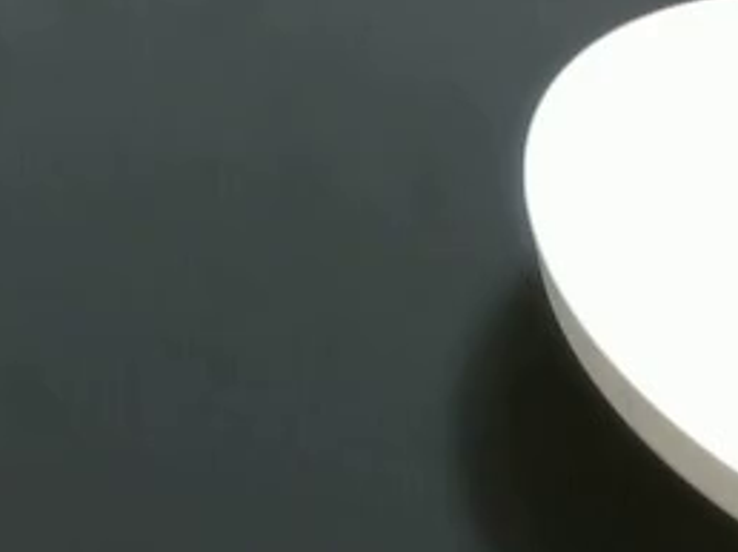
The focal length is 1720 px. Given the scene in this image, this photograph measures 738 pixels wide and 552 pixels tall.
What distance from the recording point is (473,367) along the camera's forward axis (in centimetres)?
37.5

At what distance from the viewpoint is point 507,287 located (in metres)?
0.396

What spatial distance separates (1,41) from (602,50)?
0.152 meters

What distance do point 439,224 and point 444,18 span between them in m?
0.086

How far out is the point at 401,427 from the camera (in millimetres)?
359

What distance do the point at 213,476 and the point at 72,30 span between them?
150mm

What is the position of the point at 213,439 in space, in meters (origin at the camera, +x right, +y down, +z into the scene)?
(-0.031, 0.033, 0.346)

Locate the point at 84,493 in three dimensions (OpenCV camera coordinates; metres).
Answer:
(-0.055, 0.042, 0.331)

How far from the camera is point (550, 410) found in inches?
14.51

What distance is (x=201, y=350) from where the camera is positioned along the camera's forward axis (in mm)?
364

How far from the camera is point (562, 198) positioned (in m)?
0.348

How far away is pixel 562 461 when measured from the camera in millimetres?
358

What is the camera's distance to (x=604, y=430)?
36.1 centimetres

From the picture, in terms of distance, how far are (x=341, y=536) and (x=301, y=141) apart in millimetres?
120

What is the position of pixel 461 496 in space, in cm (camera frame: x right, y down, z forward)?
(1.8, 4.4, 34.8)

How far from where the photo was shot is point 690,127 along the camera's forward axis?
0.386 metres

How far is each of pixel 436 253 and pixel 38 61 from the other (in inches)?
4.43

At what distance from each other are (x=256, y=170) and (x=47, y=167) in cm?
5.0
